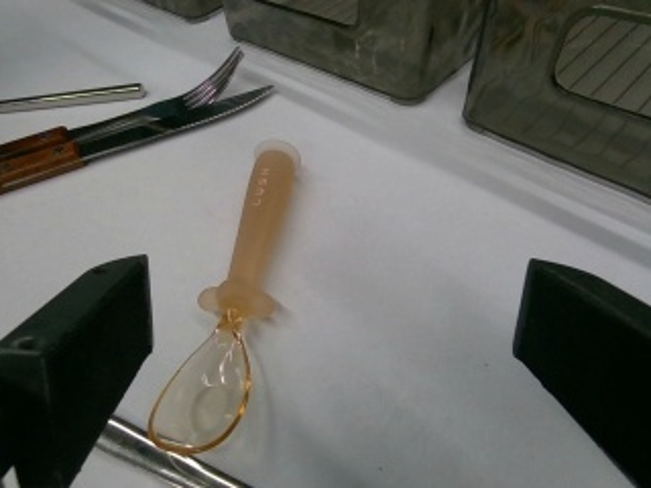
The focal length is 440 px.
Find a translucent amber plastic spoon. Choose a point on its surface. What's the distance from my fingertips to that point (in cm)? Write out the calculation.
Where the fingertips would meet: at (323, 269), depth ≈ 11.2 cm
Translucent amber plastic spoon: at (200, 407), depth ≈ 13.7 cm
Forward = object depth − fingertip depth = 13.7 − 11.2 = 2.5 cm
Right of the fingertips ≈ -3.6 cm
Down from the fingertips ≈ 4.4 cm
Distance = √(forward² + right² + down²) = √(2.5² + (-3.6)² + 4.4²) = 6.2 cm
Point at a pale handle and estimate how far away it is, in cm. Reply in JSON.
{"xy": [239, 295], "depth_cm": 15.4}
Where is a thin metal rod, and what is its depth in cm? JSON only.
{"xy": [123, 92], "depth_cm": 26.5}
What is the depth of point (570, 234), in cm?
16.3
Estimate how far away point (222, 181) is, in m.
0.20
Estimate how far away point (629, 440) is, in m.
0.07
